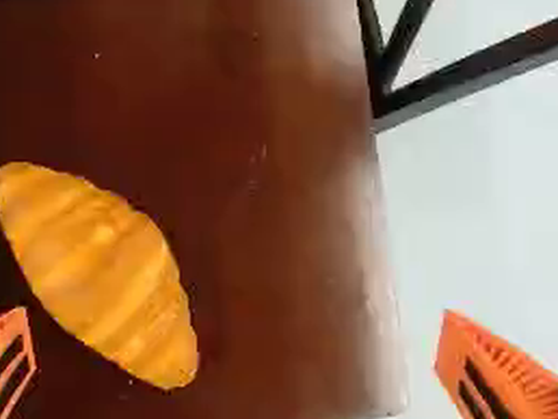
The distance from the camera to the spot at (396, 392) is 0.334 meters.
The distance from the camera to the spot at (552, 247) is 1.468 meters.
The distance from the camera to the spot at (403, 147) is 1.319 meters.
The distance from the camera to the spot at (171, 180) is 0.298 meters.
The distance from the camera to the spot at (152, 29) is 0.308 meters.
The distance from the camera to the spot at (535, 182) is 1.478 meters.
